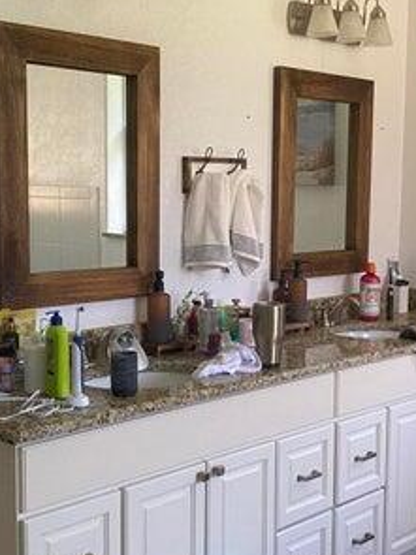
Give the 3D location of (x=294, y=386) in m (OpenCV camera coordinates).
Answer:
(0.27, 0.34, 2.83)

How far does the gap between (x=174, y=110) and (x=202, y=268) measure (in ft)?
1.80

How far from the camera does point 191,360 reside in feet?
9.76

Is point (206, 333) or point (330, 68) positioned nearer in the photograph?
point (206, 333)

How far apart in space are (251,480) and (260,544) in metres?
0.21

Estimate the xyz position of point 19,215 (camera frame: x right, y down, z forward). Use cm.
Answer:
(-54, -18, 266)

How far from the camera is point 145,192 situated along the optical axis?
299 cm

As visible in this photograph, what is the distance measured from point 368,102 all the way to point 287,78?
21.4 inches

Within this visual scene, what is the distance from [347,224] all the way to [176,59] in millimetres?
1156

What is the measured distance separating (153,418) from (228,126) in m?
1.28

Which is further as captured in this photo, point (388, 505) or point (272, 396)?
point (388, 505)

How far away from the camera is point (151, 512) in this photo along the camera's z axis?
241 cm

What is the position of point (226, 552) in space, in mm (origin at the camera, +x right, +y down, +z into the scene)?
(55, 805, 2640)

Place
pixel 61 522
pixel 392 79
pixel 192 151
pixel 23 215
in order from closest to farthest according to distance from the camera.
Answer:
1. pixel 61 522
2. pixel 23 215
3. pixel 192 151
4. pixel 392 79

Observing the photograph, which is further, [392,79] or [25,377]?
[392,79]

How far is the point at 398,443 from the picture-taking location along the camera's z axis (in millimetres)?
3273

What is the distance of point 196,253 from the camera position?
315 centimetres

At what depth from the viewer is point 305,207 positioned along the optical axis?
144 inches

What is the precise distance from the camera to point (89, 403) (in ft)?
7.79

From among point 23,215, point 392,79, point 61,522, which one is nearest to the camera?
point 61,522

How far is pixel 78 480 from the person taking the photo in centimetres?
224

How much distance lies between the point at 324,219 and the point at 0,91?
63.2 inches

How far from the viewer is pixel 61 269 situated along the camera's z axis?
281 centimetres
